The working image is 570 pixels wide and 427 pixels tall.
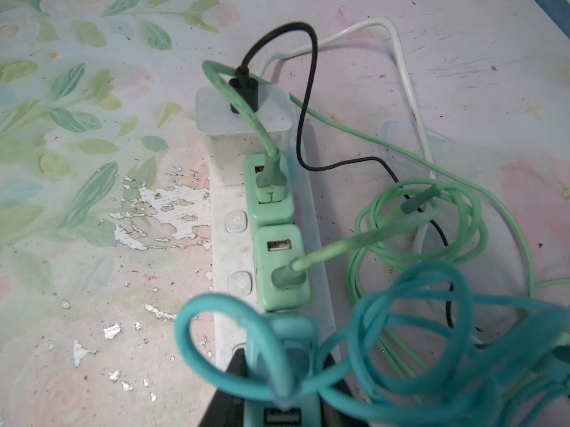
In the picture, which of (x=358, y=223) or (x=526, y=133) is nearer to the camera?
(x=358, y=223)

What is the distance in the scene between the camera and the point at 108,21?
0.919 feet

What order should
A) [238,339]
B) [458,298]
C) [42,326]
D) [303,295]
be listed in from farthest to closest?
1. [42,326]
2. [238,339]
3. [303,295]
4. [458,298]

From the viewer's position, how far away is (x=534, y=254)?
214 millimetres

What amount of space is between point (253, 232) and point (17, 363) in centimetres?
19.3

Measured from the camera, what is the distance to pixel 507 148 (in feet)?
0.828

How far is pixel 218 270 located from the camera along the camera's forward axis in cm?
16.0

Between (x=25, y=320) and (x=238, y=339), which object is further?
(x=25, y=320)

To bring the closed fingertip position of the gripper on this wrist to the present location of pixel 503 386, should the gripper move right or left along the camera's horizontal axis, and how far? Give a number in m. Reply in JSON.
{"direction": "right", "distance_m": 0.060}

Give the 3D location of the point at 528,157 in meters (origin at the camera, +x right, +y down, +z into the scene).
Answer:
(0.244, -0.053, 0.251)

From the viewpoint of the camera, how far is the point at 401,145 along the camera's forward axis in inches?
9.65

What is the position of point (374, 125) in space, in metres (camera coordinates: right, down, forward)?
(0.092, -0.083, 0.252)

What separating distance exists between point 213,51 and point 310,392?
31.1cm

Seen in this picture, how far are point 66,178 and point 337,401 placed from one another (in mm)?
265

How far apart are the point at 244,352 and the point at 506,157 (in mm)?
304

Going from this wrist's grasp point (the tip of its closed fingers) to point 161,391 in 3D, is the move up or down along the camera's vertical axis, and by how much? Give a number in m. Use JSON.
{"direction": "down", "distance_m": 0.061}

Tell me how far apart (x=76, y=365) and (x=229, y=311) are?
0.581 ft

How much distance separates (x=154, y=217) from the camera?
20.2 cm

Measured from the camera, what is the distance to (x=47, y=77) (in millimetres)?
247

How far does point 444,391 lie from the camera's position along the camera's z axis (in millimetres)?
62

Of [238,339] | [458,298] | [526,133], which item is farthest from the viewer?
[526,133]

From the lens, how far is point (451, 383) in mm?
62

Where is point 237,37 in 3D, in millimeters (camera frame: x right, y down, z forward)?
(-55, -189, 284)

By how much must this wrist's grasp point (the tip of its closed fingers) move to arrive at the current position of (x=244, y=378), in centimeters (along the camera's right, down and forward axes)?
(-1.0, -0.2, -1.3)

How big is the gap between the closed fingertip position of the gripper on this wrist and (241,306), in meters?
0.038

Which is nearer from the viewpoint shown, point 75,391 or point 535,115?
point 75,391

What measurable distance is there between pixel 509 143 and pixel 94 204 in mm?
401
